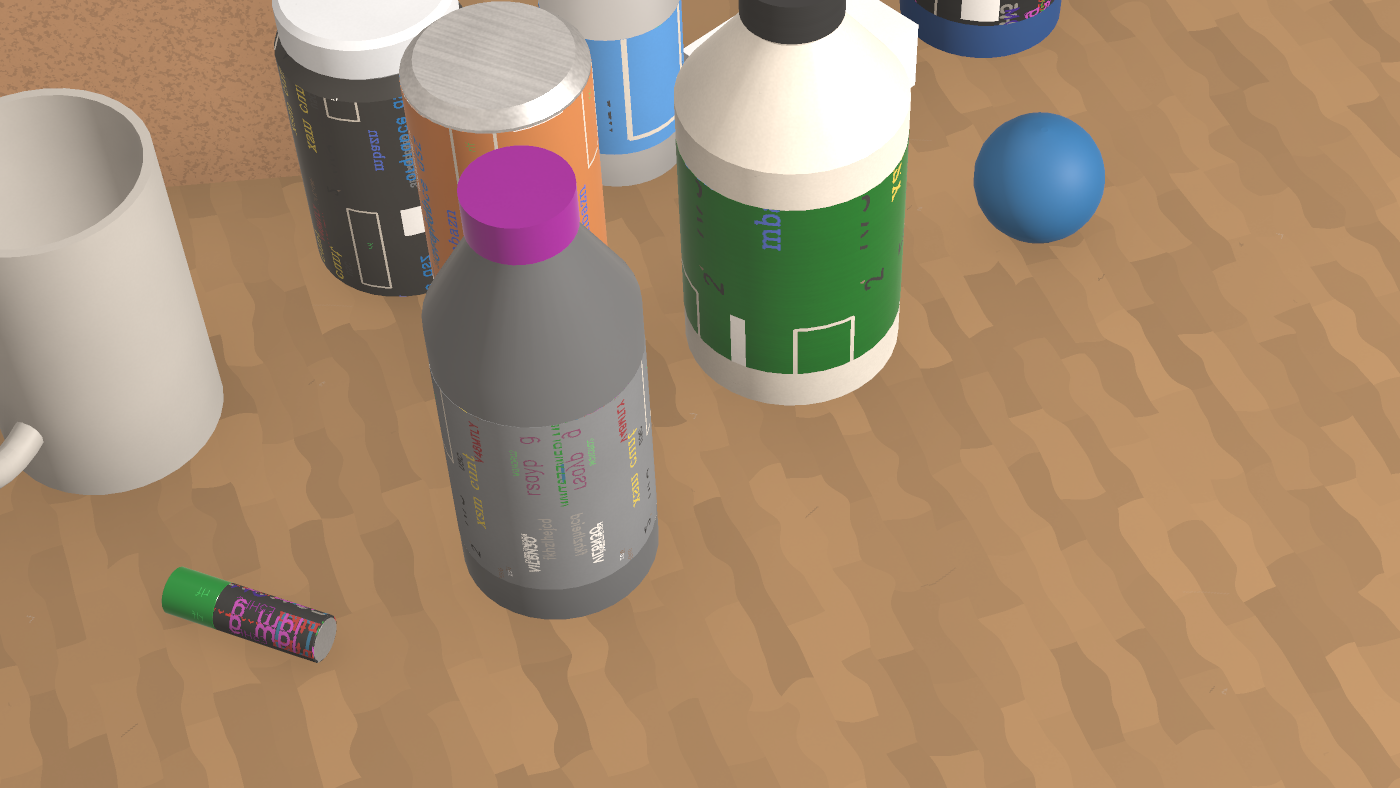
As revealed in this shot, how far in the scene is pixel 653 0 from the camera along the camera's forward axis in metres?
0.725

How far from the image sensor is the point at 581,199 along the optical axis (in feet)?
2.110

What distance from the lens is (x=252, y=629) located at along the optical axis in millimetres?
650

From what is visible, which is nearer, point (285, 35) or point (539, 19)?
point (539, 19)

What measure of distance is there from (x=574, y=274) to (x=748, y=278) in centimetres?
10.4

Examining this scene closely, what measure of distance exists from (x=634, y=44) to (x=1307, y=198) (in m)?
0.233

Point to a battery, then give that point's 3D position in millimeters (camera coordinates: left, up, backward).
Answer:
[249,614], at (129, -63, -650)

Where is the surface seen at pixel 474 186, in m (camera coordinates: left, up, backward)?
(0.057, 0.052, -0.570)

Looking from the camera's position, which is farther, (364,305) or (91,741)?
(364,305)

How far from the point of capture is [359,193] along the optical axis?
0.706 m

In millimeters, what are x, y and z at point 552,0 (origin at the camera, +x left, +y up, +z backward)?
(47, 126, -727)

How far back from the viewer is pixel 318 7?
67.4cm

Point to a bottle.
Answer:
(542, 394)

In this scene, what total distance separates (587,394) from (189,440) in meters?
0.169

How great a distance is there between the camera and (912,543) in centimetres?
67.6

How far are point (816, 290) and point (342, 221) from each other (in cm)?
15.6

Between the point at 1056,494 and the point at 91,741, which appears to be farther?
the point at 1056,494

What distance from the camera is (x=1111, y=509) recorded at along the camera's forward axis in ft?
2.238

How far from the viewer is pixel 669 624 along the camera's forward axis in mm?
660
